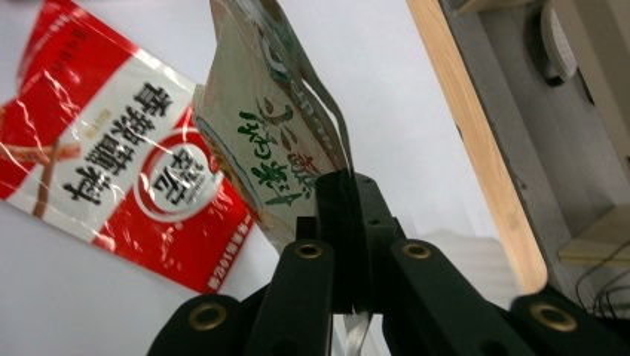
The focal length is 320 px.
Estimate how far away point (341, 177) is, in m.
0.10
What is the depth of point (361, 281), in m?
0.08
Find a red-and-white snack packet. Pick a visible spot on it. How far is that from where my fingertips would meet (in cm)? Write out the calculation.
Where the fingertips would meet: pixel (339, 202), depth: about 11.2 cm
Red-and-white snack packet: pixel (110, 171), depth: about 25.1 cm
Ahead = object depth - fingertip depth = 25.1 - 11.2 = 13.9 cm
Right of the fingertips: about -16.8 cm
Down from the fingertips: about -1.4 cm
Straight-line distance = sqrt(ahead^2 + right^2 + down^2) = sqrt(13.9^2 + (-16.8)^2 + (-1.4)^2) = 21.8 cm
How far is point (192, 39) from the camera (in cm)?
30.1
